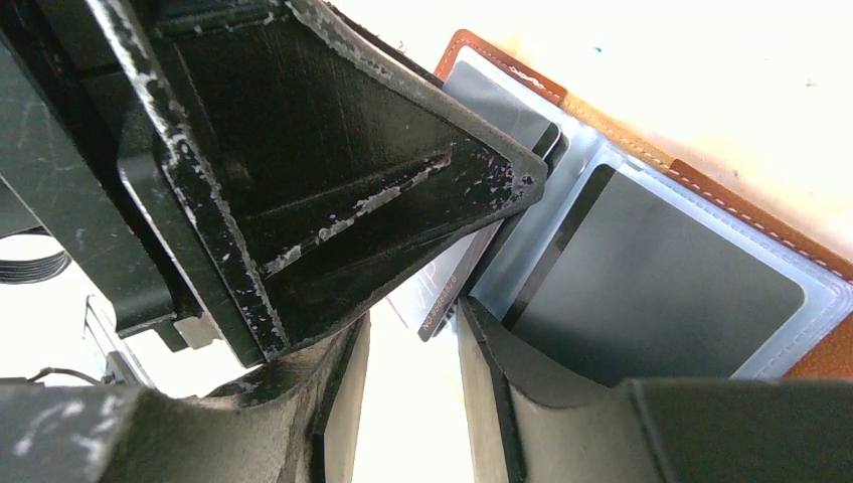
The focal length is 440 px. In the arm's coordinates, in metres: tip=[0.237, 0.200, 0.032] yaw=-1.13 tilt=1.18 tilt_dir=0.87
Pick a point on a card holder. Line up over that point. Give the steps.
Card holder: pixel (827, 361)
Where the gripper would land: (427, 304)
Offset right in the image ≈ 0.103 m
Offset up in the image ≈ -0.011 m
Image right, in the arm's axes = (cos(yaw), sin(yaw)) = (cos(-1.13), sin(-1.13)) = (0.427, -0.904)
Image up, in the arm's axes = (-sin(yaw), cos(yaw)) = (0.904, 0.427)
Move = offset right · image right + offset up · image up = 0.103 · (0.427, -0.904) + (-0.011) · (0.904, 0.427) = (0.034, -0.098) m
New position = tip + move = (0.237, 0.200) + (0.034, -0.098) = (0.271, 0.102) m
Length of the move = √(0.034² + (-0.098)²) = 0.104 m
Lined up to begin with (within 0.02 m)? 0.104 ≥ 0.02, so no
